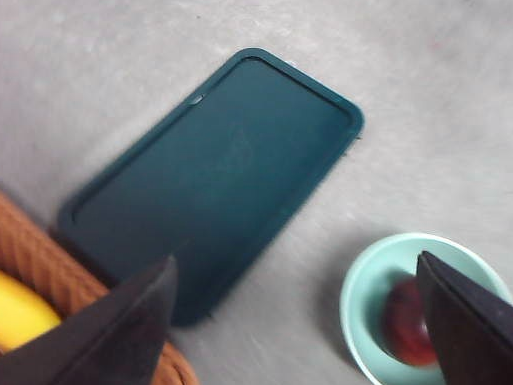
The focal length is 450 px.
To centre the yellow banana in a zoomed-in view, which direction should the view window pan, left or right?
Left.
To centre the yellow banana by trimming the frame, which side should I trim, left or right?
Right.
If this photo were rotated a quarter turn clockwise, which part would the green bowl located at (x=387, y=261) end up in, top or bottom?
Bottom.
